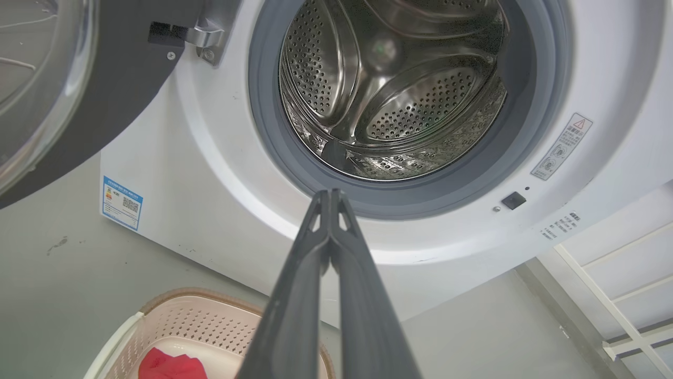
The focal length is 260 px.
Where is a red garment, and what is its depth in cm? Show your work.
Pixel: (162, 366)
Edge pixels: (140, 363), (201, 363)
Size in the image = 201 - 140 = 61 px
Actual size ~ 9.3 cm
Depth = focal length * actual size / size in the image = 260 * 9.3 / 61 = 39.6 cm
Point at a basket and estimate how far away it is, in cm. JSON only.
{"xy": [197, 322], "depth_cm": 40.7}
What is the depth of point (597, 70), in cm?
24.4
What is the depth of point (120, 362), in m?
0.312
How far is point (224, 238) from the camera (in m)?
0.447
